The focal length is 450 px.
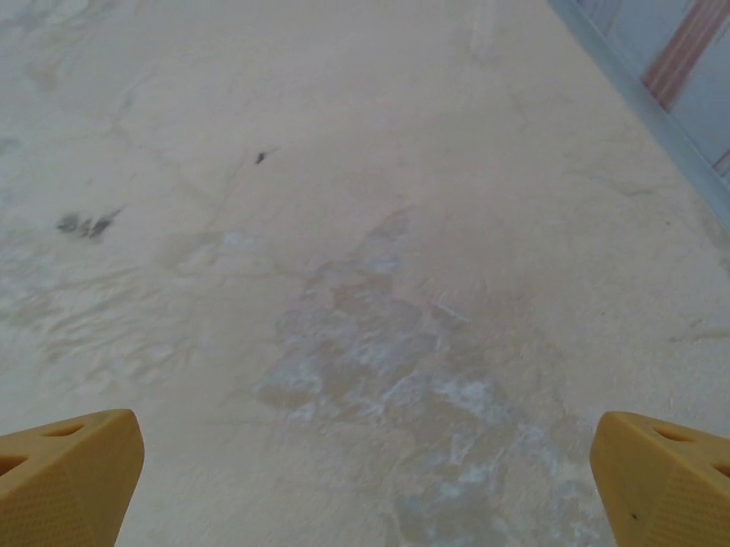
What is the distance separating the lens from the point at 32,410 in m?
0.193

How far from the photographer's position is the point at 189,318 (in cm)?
21.0

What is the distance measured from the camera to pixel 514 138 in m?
0.255

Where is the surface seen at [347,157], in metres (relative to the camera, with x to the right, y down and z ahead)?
(-0.008, -0.064, 0.253)

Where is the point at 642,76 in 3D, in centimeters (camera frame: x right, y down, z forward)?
(20.8, -14.4, 33.0)

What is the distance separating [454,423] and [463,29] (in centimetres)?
25.8

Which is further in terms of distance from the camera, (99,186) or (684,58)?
(684,58)

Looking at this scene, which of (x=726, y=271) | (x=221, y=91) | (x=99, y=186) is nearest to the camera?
(x=726, y=271)

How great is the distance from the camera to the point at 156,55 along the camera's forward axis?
0.989 ft

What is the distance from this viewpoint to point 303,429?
0.186m

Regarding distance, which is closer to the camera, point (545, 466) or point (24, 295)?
point (545, 466)

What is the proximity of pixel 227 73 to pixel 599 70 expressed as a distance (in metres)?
0.237

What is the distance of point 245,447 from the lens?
18.3 centimetres

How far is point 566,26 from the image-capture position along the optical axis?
301 mm

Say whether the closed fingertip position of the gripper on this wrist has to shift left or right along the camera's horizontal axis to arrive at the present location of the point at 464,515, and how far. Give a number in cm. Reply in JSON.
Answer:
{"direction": "right", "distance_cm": 3.8}

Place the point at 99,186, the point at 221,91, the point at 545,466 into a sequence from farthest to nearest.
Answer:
the point at 221,91 → the point at 99,186 → the point at 545,466

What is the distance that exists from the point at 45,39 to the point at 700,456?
41.6cm

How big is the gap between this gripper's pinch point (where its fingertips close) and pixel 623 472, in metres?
0.049

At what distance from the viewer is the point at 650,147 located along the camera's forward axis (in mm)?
249

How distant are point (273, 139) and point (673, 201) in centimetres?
22.0

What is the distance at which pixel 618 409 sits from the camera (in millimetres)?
184

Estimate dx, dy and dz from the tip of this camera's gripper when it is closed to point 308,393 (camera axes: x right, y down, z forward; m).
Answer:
(-0.024, 0.019, 0.098)

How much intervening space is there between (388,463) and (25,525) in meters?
0.133

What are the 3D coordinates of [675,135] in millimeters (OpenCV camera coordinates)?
(208, -90, 296)

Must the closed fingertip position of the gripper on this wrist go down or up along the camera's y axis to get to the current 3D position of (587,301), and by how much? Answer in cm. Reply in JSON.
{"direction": "up", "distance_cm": 2.0}

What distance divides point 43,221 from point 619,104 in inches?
13.15

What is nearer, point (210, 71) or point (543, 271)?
point (543, 271)
